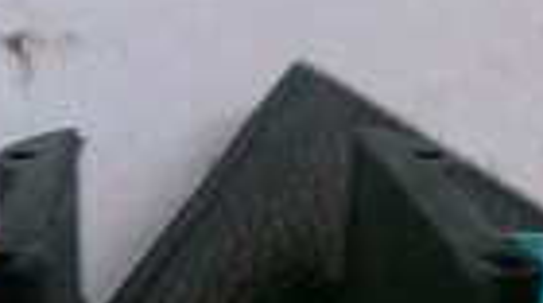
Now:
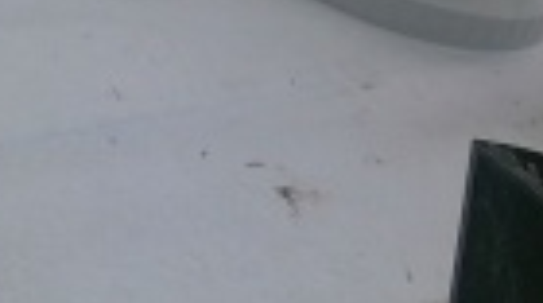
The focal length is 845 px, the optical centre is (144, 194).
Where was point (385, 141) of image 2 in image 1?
out of view
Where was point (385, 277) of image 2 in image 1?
[167, 174]
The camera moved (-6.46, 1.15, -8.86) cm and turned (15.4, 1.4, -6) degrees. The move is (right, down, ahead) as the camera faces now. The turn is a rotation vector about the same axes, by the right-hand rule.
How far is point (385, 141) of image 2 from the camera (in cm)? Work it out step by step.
Same point in image 1: out of view, so can't triangulate
Depth by eye ≈ 26.9 cm
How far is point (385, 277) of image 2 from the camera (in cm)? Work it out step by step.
Same point in image 1: (167, 174)
Lens distortion: small
With the camera's turn undone = (167, 174) rotated by (-15.4, -1.4, 6) degrees = (136, 406)
Disparity in x = 136 − 385 = -249 px
Pixels from centre = 136 − 144 = -8 px
Depth = (focal length × move right − pixels from centre × move ahead) ÷ disparity = (845 × (-6.46) − (-8) × (-8.86)) ÷ (-249) = (-5458.7 − 70.88) ÷ (-249) = -5529.58 ÷ (-249) = 22.2 cm
